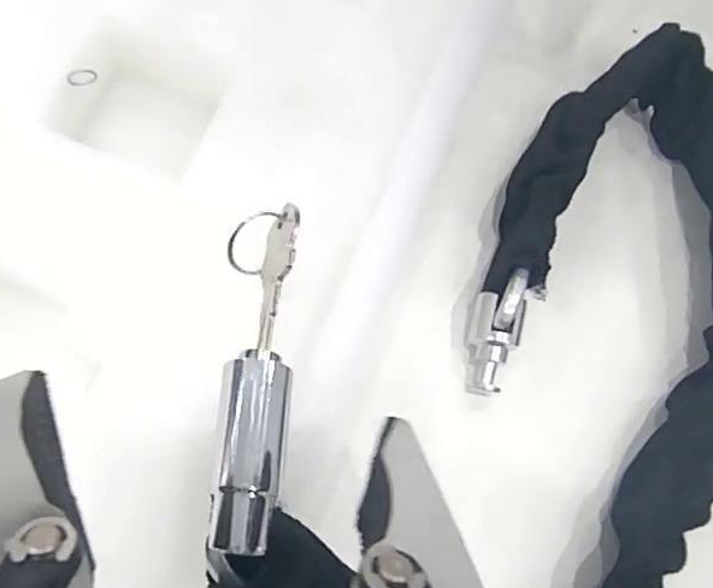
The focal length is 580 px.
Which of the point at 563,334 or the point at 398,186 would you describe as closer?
the point at 398,186

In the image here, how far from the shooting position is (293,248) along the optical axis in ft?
0.613

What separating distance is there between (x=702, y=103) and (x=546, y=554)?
18.8cm

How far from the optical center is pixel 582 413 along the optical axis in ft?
0.727

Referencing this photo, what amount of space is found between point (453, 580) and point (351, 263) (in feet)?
0.379

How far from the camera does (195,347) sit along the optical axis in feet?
0.549

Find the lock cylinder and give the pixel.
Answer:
[247,458]

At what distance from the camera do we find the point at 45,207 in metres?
0.176

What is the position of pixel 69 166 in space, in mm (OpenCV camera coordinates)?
(-92, -43, 184)

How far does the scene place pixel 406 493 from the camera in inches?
4.37

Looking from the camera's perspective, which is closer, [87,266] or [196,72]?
[87,266]

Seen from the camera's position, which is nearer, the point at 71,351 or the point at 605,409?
the point at 71,351

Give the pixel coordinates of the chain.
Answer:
(702, 410)

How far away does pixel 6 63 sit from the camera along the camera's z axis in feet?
0.640

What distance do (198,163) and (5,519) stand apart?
0.142m

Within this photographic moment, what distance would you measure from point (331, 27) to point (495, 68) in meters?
0.081

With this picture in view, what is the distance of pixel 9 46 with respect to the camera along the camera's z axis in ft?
0.649

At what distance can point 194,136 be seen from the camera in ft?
0.704

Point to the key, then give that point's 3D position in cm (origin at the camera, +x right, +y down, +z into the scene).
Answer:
(275, 264), at (-2.4, -0.9, 18.1)

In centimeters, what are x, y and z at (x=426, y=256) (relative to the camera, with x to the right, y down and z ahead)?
(2.5, -1.3, 23.2)
